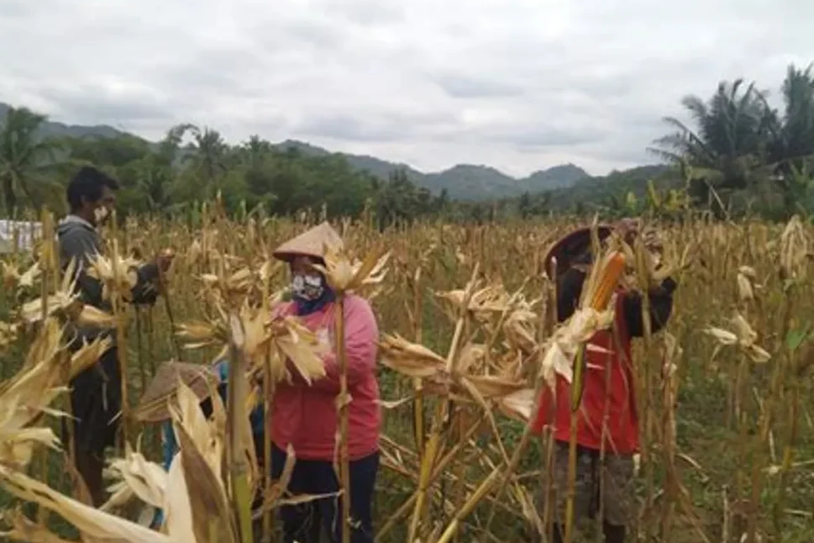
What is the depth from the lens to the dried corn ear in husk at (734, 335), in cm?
188.4
